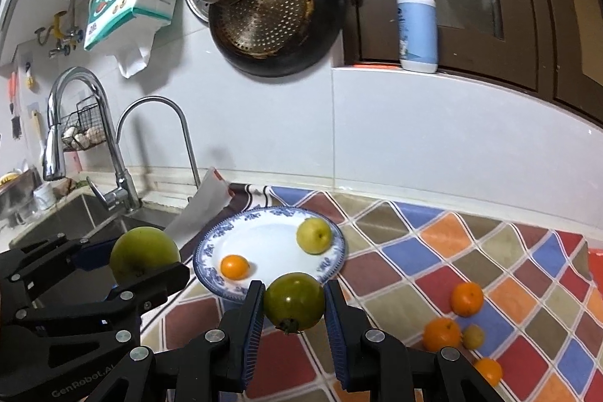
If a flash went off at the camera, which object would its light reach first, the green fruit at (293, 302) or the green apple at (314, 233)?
the green fruit
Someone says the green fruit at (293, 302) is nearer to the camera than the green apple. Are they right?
yes
